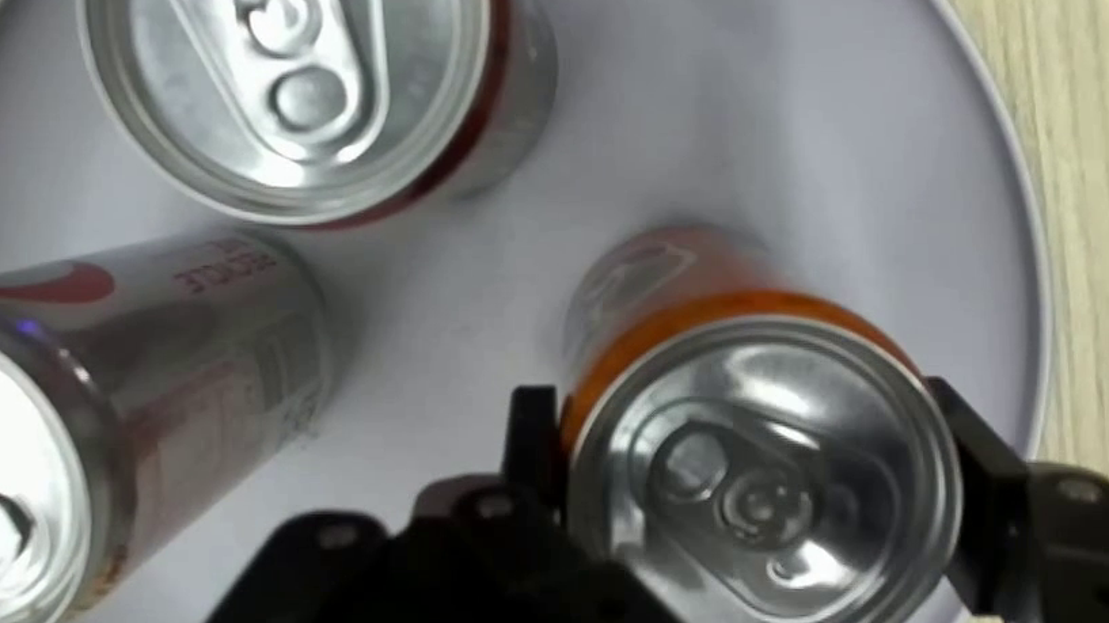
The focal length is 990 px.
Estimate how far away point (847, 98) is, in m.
0.22
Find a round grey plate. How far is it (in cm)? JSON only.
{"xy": [775, 106], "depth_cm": 22.5}
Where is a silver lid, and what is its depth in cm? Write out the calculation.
Position in the image: (287, 14)
Edge pixels: (86, 39), (489, 39)
Apparent size = 489 − 86 = 403 px
Actual size ≈ 5.3 cm
Distance from the camera = focal length × actual size ÷ apparent size = 990 × 5.3 ÷ 403 = 13.0 cm
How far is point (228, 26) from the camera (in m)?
0.13
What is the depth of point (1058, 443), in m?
0.24
